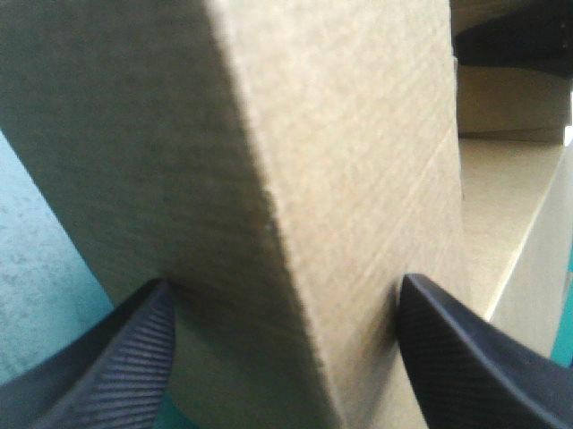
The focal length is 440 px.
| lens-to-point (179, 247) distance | 10.5 cm. |
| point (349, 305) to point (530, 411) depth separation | 4.0 cm. |
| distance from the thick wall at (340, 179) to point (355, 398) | 5.6 cm. |
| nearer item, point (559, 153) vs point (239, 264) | Point (239, 264). |
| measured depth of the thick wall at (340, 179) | 9.2 cm. |
